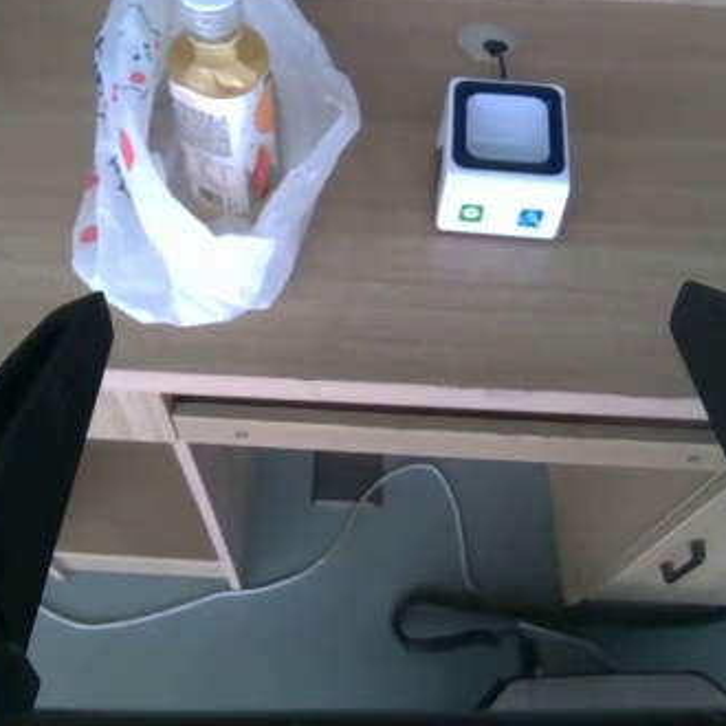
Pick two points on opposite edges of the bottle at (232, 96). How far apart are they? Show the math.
Real span ~ 7.0 cm
Edge pixels: (174, 106), (274, 90)
Span in the image = sqrt((274 - 174)**2 + (106 - 90)**2) = 101 px
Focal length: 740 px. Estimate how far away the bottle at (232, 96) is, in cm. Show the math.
Distance from the camera = focal length * real span / span in the image = 740 * 7.0 / 101 = 51.3 cm
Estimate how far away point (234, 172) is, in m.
0.542
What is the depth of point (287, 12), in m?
0.621
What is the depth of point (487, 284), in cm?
56.0
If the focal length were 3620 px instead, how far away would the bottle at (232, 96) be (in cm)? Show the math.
Distance from the camera = focal length * real span / span in the image = 3620 * 7.0 / 101 = 250.9 cm
